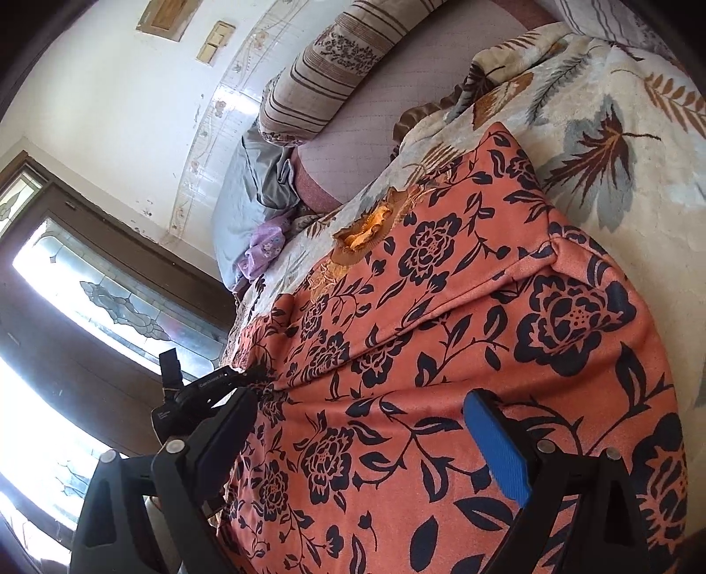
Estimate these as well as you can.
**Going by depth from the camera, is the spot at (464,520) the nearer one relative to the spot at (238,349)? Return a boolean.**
true

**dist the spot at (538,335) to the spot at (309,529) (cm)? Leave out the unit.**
21.7

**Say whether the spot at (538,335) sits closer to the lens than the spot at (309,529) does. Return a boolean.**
true

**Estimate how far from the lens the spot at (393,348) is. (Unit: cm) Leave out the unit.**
21.8

